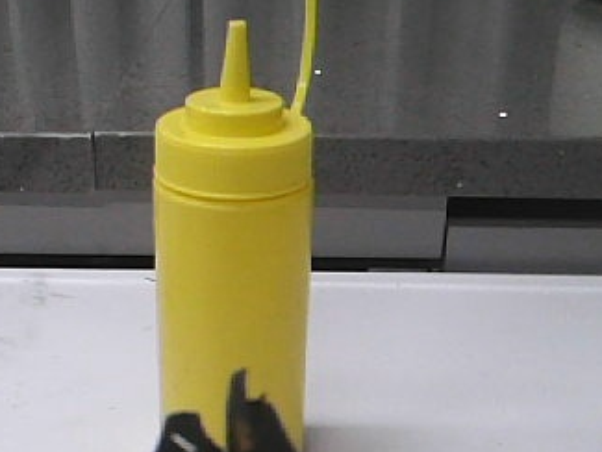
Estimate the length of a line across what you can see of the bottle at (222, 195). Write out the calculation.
Physical size ≈ 6.0 cm
Endpoints: (155, 192), (314, 201)
Size in pixels = √((314 − 155)² + (201 − 192)²) = 159 px
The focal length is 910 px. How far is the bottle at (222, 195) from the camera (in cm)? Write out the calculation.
Distance from the camera = focal length × physical size ÷ size in pixels = 910 × 6.0 ÷ 159 = 34.3 cm
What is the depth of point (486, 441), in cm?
43.1
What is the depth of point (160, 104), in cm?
63.2
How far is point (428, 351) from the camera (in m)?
0.51
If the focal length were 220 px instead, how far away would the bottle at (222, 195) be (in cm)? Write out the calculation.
Distance from the camera = focal length × physical size ÷ size in pixels = 220 × 6.0 ÷ 159 = 8.3 cm
